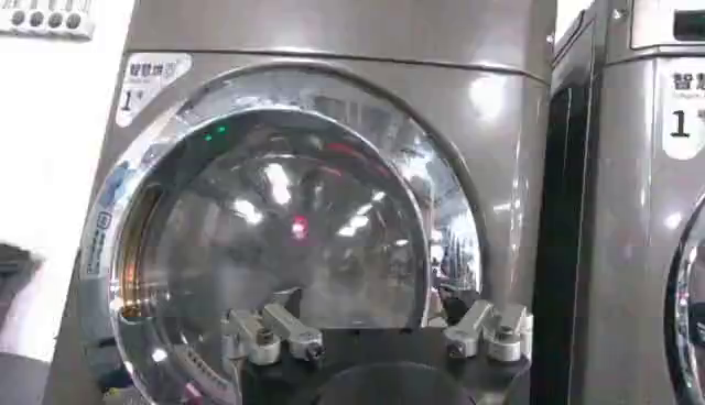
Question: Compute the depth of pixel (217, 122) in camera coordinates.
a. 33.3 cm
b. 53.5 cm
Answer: b

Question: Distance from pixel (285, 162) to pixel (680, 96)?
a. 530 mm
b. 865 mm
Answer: a

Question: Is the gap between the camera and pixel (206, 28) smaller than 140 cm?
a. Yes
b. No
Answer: a

